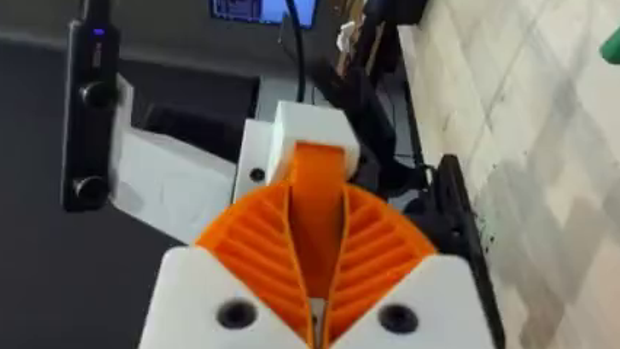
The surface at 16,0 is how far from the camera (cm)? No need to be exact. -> About 290cm.
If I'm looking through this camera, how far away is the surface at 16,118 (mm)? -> It's about 2609mm away.
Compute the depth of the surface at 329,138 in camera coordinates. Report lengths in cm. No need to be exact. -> Depth: 23cm.
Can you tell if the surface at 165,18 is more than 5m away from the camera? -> No.
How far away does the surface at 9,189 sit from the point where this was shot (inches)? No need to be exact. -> Maybe 91in.
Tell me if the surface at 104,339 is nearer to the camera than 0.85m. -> No.
